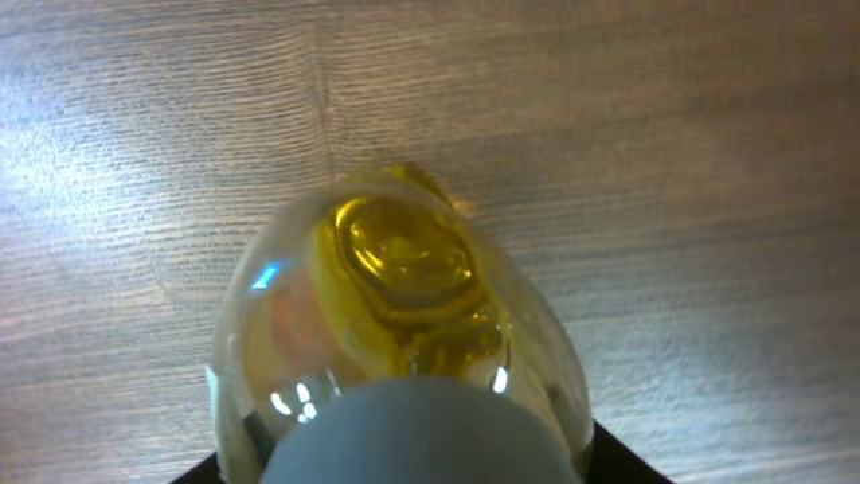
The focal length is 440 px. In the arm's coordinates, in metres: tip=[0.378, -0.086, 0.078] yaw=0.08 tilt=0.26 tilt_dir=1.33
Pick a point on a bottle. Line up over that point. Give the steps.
Bottle: pixel (425, 301)
Where the gripper would land: (409, 291)
Gap right in the picture ≈ 0.007 m
Gap up in the picture ≈ -0.005 m
Picture right, in the arm's axes = (cos(yaw), sin(yaw)) = (cos(0.08), sin(0.08)) = (0.997, 0.080)
Picture up, in the arm's axes = (-sin(yaw), cos(yaw)) = (-0.080, 0.997)
Move = gap right × picture right + gap up × picture up = 0.007 × (0.997, 0.080) + (-0.005) × (-0.080, 0.997) = (0.007, -0.004) m
Target = tip + move = (0.378, -0.086) + (0.007, -0.004) = (0.385, -0.090) m
Distance to move = √(0.007² + (-0.004)²) = 0.008 m
Already lined up (within 0.02 m)? 0.008 < 0.02, so yes
